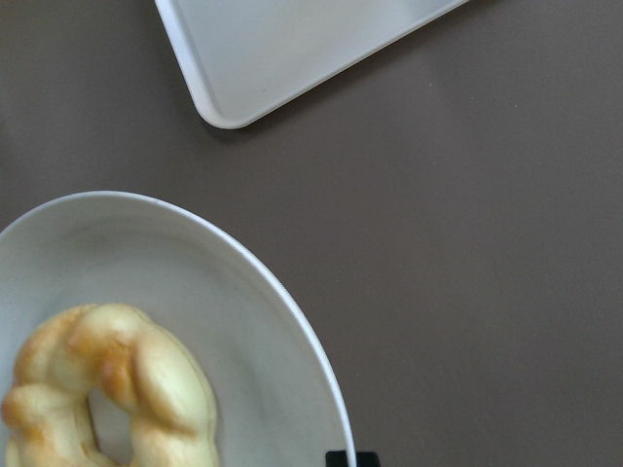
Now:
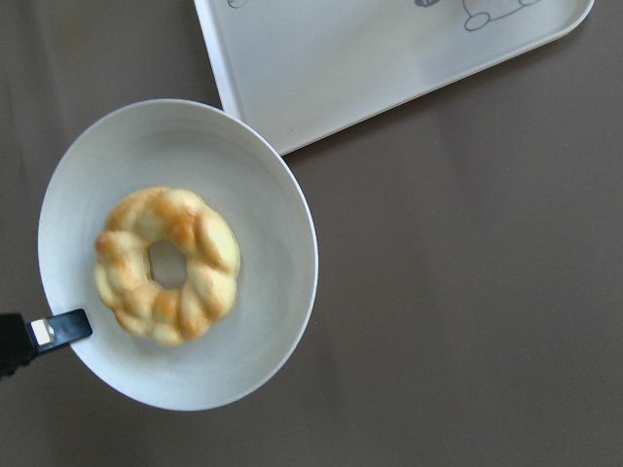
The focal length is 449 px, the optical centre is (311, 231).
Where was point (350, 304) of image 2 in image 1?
[349, 278]
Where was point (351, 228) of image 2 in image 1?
[342, 193]
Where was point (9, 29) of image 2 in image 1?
out of view
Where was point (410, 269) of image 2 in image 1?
[413, 231]
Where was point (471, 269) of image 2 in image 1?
[482, 222]
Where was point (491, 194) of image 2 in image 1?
[496, 136]
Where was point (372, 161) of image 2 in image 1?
[357, 114]
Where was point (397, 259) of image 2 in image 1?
[397, 221]
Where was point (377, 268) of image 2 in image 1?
[375, 234]
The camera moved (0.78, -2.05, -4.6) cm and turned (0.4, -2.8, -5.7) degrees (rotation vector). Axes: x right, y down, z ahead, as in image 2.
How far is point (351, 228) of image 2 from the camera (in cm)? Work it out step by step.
Match in image 1: (342, 193)
Lens distortion: small
Without the rotation = (342, 193) rotated by (-0.4, 2.8, 5.7) degrees = (368, 200)
Shift in y = 200 - 228 = -28 px
Pixels from centre = 200 - 231 = -31 px
Depth = (focal length · move down - pixels from centre · move ahead) / shift = (449 · (-2.05) - (-31) · (-4.6)) / (-28) = (-920.45 - 142.6) / (-28) = -1063.05 / (-28) = 38.0 cm
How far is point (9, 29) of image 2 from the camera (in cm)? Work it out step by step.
Match in image 1: out of view, so can't triangulate
Depth by eye ≈ 55.8 cm
